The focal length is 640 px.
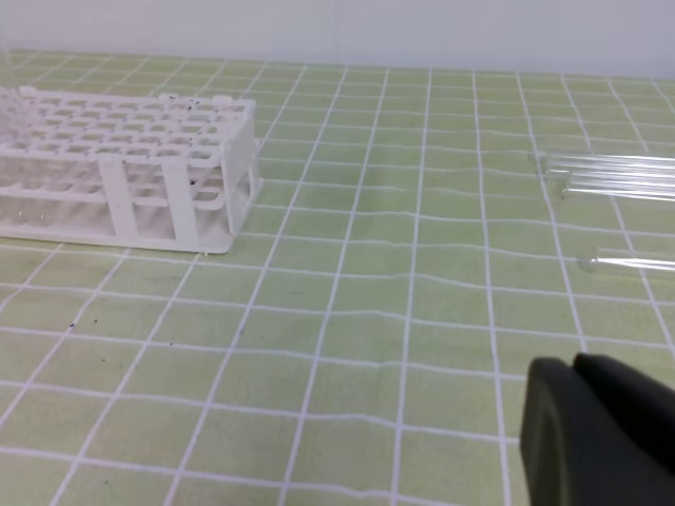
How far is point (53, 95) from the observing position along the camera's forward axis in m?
0.483

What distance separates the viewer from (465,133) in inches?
22.94

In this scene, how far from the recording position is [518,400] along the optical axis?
1.047 feet

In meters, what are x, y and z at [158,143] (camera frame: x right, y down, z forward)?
(-0.108, -0.081, 0.413)

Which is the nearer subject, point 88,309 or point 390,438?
point 390,438

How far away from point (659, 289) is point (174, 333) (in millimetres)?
291

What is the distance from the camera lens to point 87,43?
2.600 ft

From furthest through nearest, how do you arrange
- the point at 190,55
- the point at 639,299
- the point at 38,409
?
the point at 190,55
the point at 639,299
the point at 38,409

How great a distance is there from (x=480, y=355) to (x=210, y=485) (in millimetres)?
155

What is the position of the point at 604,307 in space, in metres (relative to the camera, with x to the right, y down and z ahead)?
(0.163, 0.022, 0.379)

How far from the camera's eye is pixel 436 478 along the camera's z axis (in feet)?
0.925

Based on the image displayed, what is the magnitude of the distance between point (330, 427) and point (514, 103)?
45.4 cm

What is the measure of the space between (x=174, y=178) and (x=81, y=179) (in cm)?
6.6

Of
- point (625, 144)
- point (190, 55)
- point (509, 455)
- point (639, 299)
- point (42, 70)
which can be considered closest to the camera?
point (509, 455)

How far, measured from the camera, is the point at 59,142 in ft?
1.368

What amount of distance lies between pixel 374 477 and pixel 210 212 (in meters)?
0.206

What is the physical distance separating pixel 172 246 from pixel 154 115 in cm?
10.2

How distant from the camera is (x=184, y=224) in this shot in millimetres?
405

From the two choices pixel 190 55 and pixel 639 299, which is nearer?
pixel 639 299

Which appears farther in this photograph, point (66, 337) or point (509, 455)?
point (66, 337)

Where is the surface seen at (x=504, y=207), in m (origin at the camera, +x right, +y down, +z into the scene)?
(0.132, -0.047, 0.475)

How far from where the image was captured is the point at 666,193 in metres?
0.491

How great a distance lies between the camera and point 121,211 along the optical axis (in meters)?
0.409
